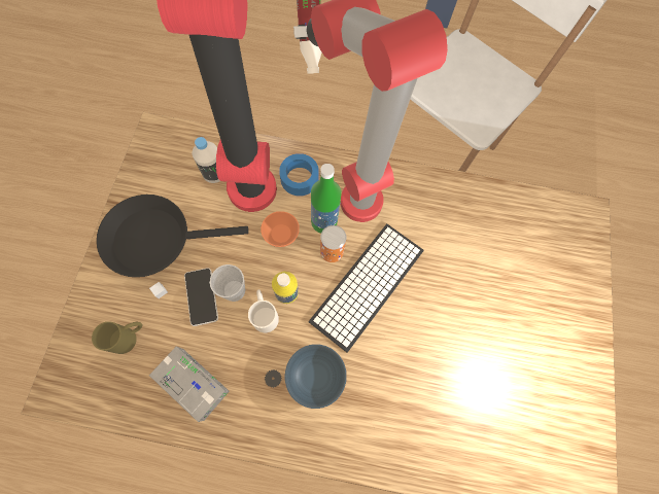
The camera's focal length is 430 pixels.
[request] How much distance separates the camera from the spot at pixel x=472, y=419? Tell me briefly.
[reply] Approximately 1075 millimetres.
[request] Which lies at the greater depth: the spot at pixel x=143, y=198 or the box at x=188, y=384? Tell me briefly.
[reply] Probably the spot at pixel x=143, y=198.
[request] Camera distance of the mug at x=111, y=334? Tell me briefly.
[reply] Looks like 1105 millimetres.
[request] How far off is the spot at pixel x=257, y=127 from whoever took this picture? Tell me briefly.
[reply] 2136 millimetres.
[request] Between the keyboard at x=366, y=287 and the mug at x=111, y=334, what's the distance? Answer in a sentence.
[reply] It's about 672 millimetres.
